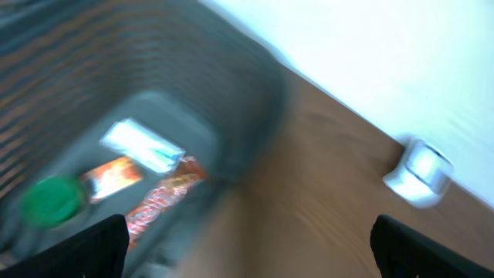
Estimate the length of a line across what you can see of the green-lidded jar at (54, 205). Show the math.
Actual size ≈ 6.7 cm
Edge pixels: (41, 181), (64, 222)
Apparent size = √((64 - 41)² + (222 - 181)²) = 47 px
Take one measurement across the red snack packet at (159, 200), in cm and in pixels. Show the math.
Actual size ≈ 4.2 cm
Edge pixels: (151, 192), (167, 208)
Apparent size = √((167 - 151)² + (208 - 192)²) = 23 px
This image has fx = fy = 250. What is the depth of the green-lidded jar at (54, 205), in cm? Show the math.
Distance = focal length · actual size / apparent size = 250 · 6.7 / 47 = 35.6 cm
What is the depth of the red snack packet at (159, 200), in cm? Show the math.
Distance = focal length · actual size / apparent size = 250 · 4.2 / 23 = 45.7 cm
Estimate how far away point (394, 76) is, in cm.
56.2
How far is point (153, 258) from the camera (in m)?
0.422
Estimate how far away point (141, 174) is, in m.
0.461
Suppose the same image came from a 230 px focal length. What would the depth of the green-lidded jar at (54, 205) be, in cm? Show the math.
Distance = focal length · actual size / apparent size = 230 · 6.7 / 47 = 32.8 cm
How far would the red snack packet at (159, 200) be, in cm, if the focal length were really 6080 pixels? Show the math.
Distance = focal length · actual size / apparent size = 6080 · 4.2 / 23 = 1110.3 cm
